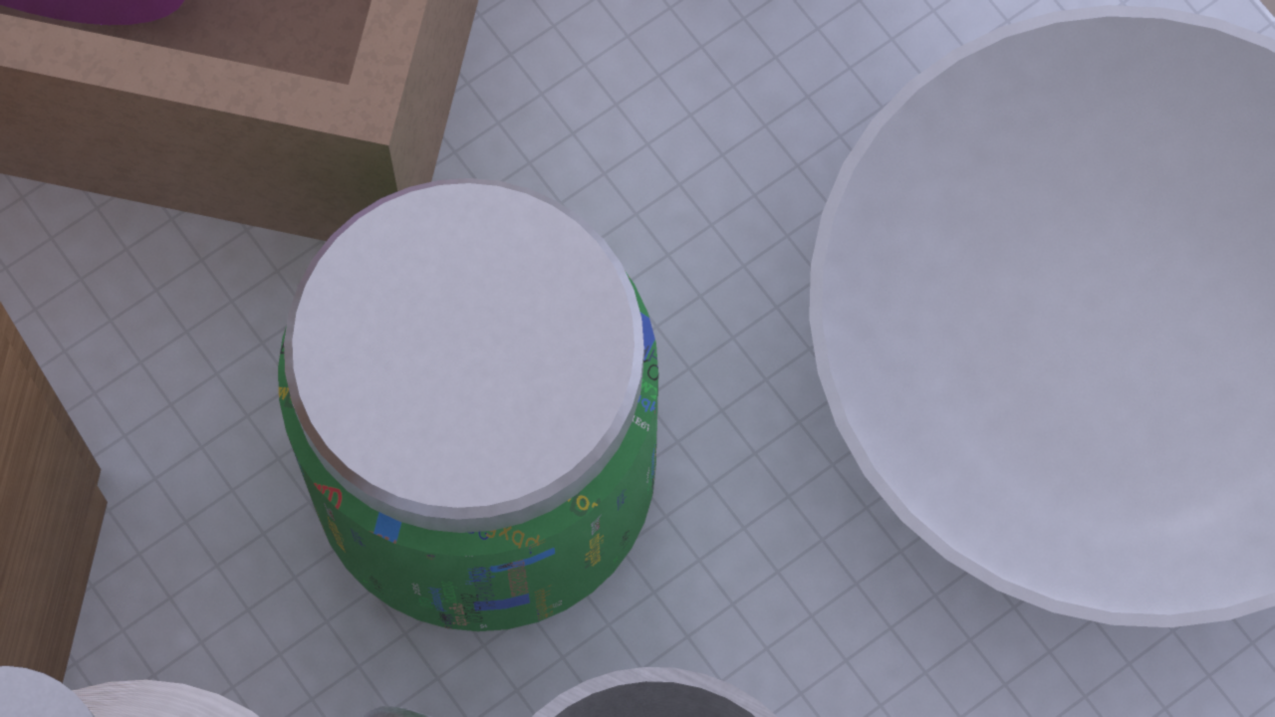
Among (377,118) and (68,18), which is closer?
(377,118)

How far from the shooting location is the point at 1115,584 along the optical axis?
0.710 metres

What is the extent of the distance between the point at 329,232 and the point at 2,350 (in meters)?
0.148

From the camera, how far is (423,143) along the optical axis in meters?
0.737

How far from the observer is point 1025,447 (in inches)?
29.03

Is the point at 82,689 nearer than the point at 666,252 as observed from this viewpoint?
Yes

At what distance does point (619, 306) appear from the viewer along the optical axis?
2.130ft

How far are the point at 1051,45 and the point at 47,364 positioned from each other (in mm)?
261

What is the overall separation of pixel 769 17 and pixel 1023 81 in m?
0.073

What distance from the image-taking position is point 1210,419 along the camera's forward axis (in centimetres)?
74.0

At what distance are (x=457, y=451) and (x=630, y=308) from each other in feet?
0.160

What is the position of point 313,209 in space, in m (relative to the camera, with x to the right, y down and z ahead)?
(-0.080, -0.037, 0.738)

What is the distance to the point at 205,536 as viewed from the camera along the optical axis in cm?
73.4

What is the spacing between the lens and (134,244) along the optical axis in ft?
2.487

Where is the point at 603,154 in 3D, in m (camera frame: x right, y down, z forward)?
(-0.009, -0.052, 0.766)

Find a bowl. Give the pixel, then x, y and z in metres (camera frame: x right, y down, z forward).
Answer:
(1069, 313), at (0.108, -0.011, 0.748)

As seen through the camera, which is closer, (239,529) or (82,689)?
(82,689)

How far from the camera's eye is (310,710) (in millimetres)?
721
